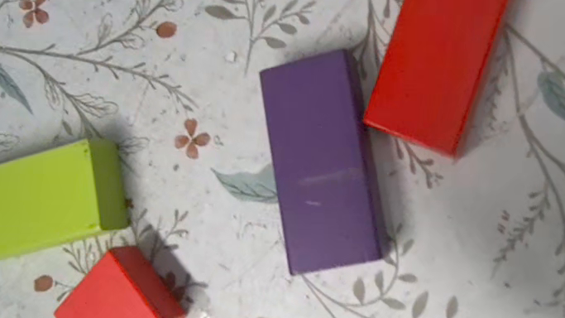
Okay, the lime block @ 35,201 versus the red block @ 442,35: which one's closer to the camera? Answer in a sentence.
Between the lime block @ 35,201 and the red block @ 442,35, the one that comes first in depth is the red block.
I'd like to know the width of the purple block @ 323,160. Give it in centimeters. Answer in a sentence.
A grasp on the purple block @ 323,160 requires a jaw opening of about 3.1cm.
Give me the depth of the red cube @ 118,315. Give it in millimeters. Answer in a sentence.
The red cube @ 118,315 is at a depth of 178mm.
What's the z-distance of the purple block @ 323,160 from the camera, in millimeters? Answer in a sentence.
The estimated depth of the purple block @ 323,160 from the camera is 167mm.
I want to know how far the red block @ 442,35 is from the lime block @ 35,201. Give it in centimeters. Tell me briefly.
Straight-line distance, the red block @ 442,35 to the lime block @ 35,201: 14.3cm.
